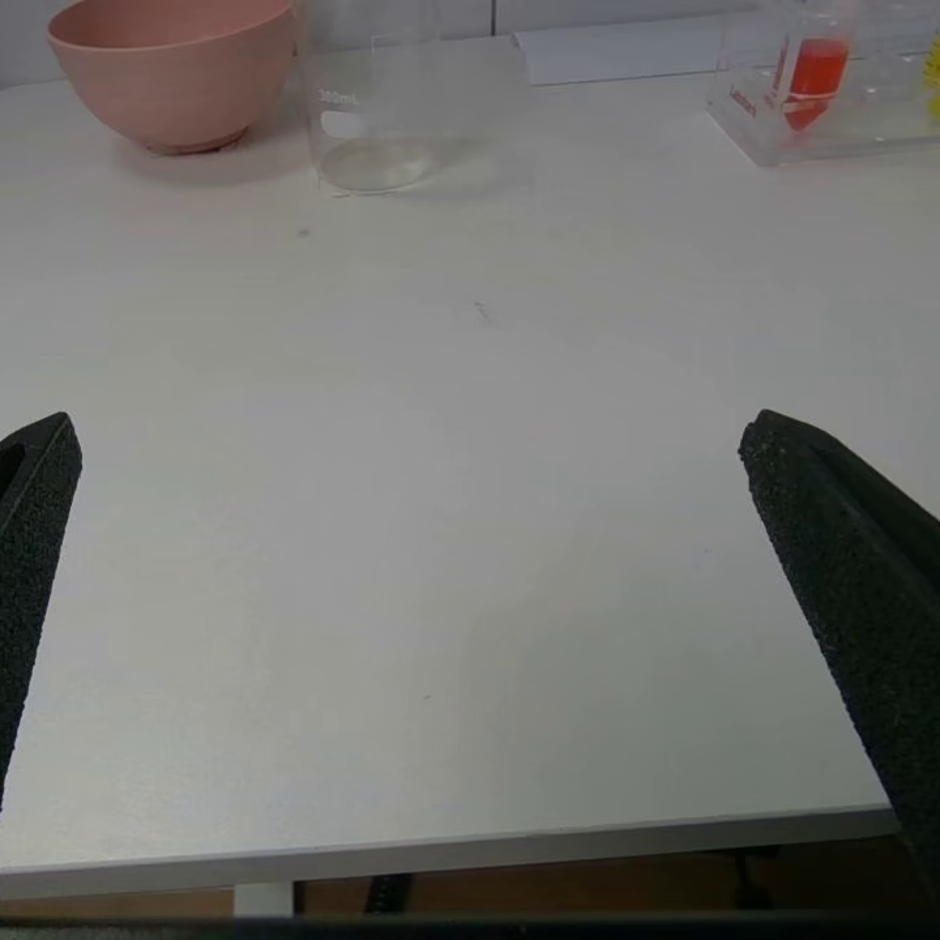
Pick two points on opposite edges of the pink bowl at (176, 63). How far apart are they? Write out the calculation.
Physical size ≈ 12.4 cm
Edge pixels: (67, 77), (286, 77)
Size in the image = 286 - 67 = 219 px
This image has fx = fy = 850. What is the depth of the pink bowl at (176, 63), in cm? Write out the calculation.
Distance = focal length × physical size / size in the image = 850 × 12.4 / 219 = 48.1 cm
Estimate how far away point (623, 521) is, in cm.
27.7
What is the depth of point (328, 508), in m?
0.293
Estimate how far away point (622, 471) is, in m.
0.293
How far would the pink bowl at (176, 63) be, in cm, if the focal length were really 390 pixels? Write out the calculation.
Distance = focal length × physical size / size in the image = 390 × 12.4 / 219 = 22.1 cm
